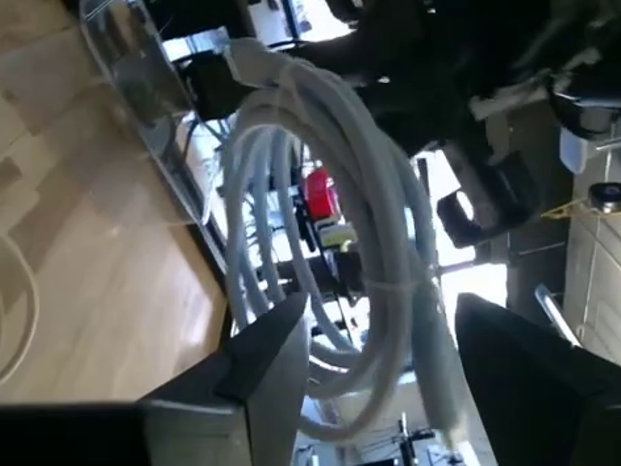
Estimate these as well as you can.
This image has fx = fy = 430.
**Question:** Estimate depth: the spot at x=562, y=295. A rough figure will do.
**Answer:** about 4457 mm

**Question:** Which is farther out, the spot at x=154, y=36 or the spot at x=521, y=32?
**Answer:** the spot at x=154, y=36

**Question:** Out of the spot at x=555, y=265 and the spot at x=344, y=65, which is closer in?
**Answer:** the spot at x=344, y=65

**Question:** I want to know how far the spot at x=538, y=296 is from the spot at x=344, y=65. A rough figure will do.
**Answer:** about 4918 mm

**Question:** What depth does the camera see the spot at x=538, y=296 at? A rough figure will do.
**Answer:** about 4391 mm

**Question:** Find the depth of the spot at x=173, y=358. A rough figure will do.
**Answer:** about 570 mm

